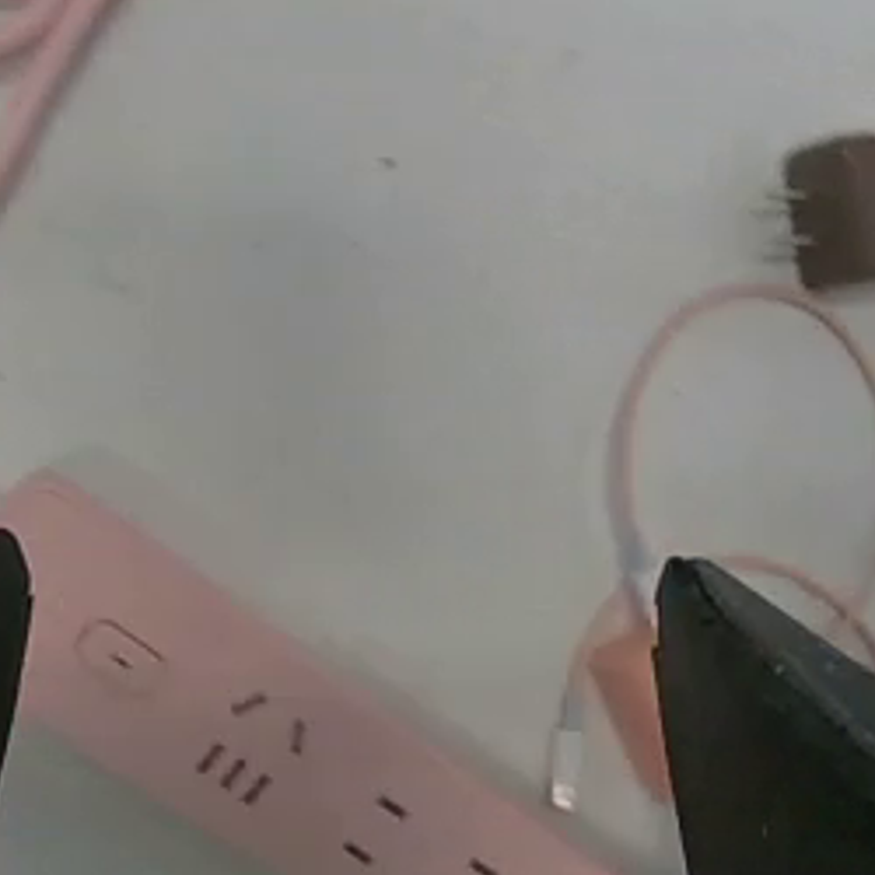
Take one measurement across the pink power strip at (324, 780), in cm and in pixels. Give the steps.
Real size: about 4.1 cm
Opposite edges: (266, 863), (375, 709)
Apparent size = sqrt((375 - 266)^2 + (863 - 709)^2) = 189 px
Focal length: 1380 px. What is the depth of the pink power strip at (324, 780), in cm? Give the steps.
Distance from the camera = focal length * real size / apparent size = 1380 * 4.1 / 189 = 29.9 cm
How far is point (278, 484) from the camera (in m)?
0.335
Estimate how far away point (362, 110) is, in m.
0.349
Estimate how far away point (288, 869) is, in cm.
30.4
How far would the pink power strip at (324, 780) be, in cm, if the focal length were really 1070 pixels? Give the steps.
Distance from the camera = focal length * real size / apparent size = 1070 * 4.1 / 189 = 23.2 cm
